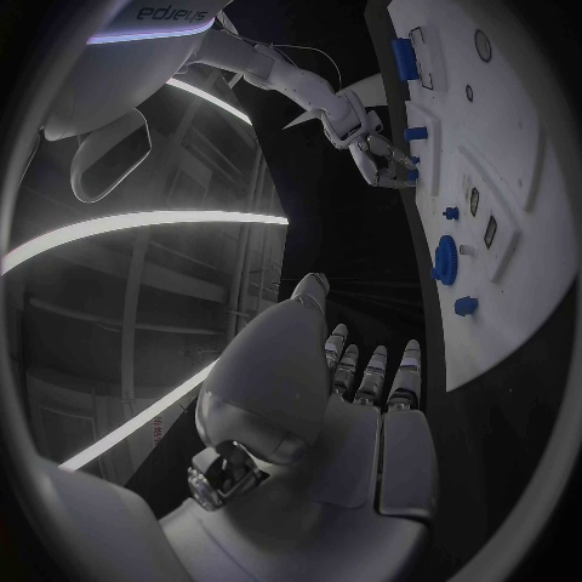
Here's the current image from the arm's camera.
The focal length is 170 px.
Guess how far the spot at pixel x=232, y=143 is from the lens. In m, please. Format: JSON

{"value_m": 2.40}

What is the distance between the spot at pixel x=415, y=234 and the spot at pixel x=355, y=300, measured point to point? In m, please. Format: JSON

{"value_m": 0.69}

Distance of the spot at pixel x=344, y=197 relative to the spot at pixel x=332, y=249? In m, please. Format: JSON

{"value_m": 0.36}

